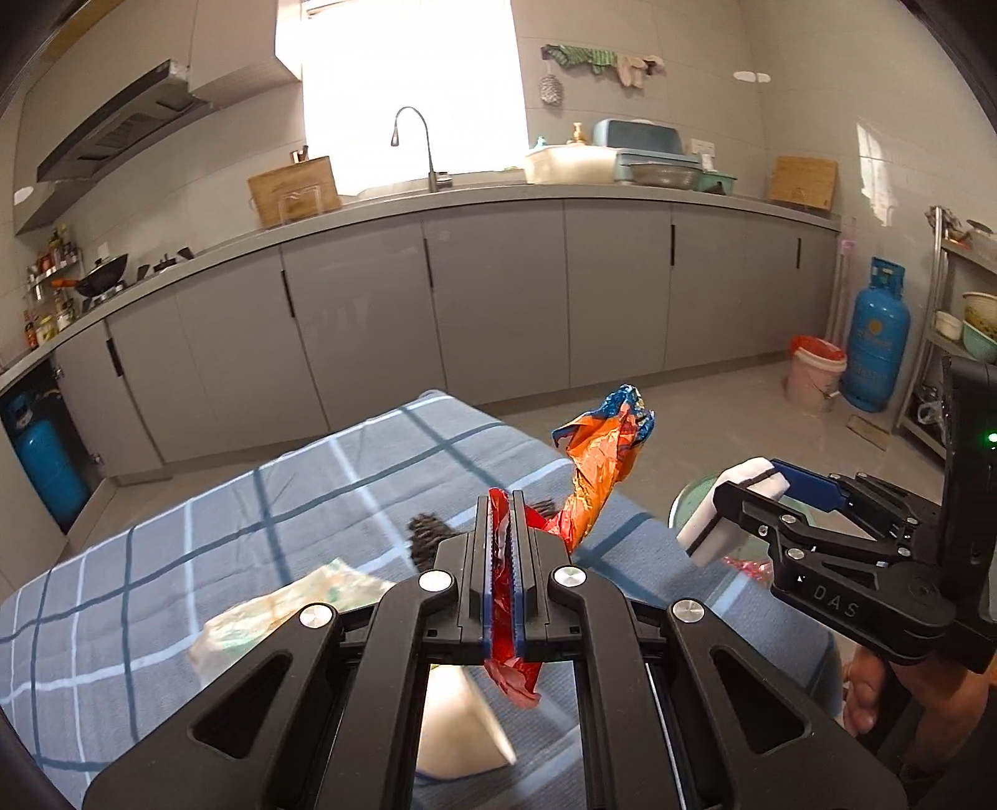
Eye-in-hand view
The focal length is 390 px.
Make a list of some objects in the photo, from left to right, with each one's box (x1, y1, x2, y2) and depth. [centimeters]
- crumpled plastic packaging: [188, 558, 394, 688], 17.6 cm
- wooden cutting board: [247, 156, 342, 228], 118.0 cm
- dark gray brush: [408, 499, 558, 573], 27.8 cm
- crumpled plastic packaging: [484, 384, 654, 708], 16.7 cm
- metal basin: [629, 163, 702, 190], 110.1 cm
- green trash bin: [668, 474, 818, 561], 46.5 cm
- white plastic bucket: [785, 340, 847, 414], 108.9 cm

